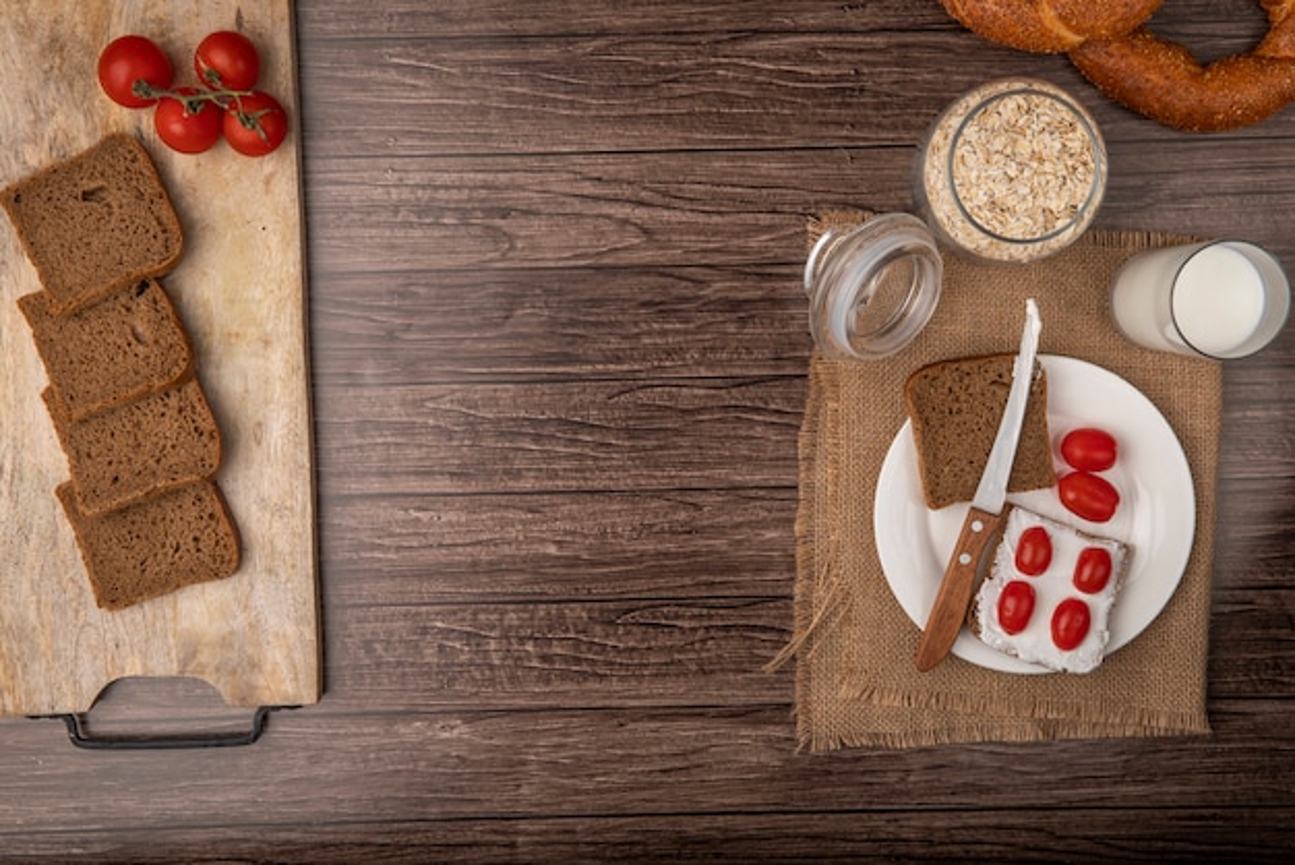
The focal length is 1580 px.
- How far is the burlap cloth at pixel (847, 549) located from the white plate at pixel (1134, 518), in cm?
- Around 18.0 centimeters.
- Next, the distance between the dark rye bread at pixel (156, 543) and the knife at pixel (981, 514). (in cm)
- Straight line: 51.8 centimeters.
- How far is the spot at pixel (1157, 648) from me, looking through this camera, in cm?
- That's 101.3 centimeters.
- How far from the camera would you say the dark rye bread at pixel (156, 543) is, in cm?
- 100.0 centimeters.
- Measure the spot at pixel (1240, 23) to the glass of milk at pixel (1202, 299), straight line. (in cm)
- Roughly 19.1 centimeters in a straight line.
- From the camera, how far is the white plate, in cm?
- About 99.0 centimeters from the camera.
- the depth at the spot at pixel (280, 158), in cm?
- The camera is 98.5 centimeters from the spot at pixel (280, 158).
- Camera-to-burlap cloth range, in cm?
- I'd say 100.7 centimeters.
